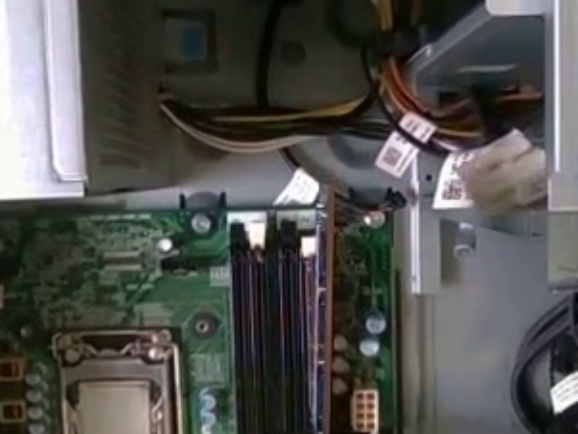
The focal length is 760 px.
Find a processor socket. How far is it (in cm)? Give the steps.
Pixel: (121, 409)
Edges: (59, 417), (181, 404)
Span in pixels = sqrt((181 - 59)**2 + (417 - 404)**2) = 123 px
Real span ~ 5.2 cm
Depth = focal length * real span / span in pixels = 760 * 5.2 / 123 = 32.1 cm
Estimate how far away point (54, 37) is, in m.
0.171
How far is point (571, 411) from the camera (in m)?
0.310
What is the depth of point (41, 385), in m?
0.324
